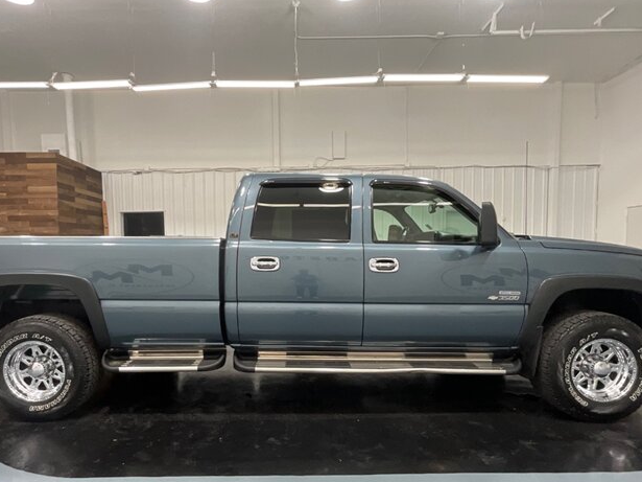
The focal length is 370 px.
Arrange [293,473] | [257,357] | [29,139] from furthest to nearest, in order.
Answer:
[29,139]
[257,357]
[293,473]

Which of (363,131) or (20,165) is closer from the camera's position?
(20,165)

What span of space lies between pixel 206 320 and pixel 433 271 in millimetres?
1690

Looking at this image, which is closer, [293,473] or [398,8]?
[293,473]

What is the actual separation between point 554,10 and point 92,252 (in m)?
6.82

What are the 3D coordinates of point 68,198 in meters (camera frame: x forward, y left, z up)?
(6.54, 4.64, 0.77)

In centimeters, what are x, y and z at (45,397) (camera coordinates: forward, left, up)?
(252, 205, -116)

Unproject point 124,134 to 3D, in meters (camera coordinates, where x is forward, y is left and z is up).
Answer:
(7.79, 4.20, 2.24)

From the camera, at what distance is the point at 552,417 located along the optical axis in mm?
2883

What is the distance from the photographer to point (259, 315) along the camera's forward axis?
2.65 metres

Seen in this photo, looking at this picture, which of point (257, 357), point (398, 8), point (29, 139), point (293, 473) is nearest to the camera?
point (293, 473)

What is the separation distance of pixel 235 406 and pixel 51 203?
219 inches

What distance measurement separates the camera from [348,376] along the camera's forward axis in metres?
3.64

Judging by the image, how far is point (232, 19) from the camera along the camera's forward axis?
5.61 meters

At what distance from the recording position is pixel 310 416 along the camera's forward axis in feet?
9.11

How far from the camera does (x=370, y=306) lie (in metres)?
2.72

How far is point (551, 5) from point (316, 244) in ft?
17.9

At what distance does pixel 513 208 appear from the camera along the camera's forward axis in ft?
27.0

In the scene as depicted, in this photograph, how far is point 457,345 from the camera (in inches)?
113

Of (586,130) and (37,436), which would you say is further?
(586,130)

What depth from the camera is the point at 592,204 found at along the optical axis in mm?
8284

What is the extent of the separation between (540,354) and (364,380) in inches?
58.6

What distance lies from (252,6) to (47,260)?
14.7 feet
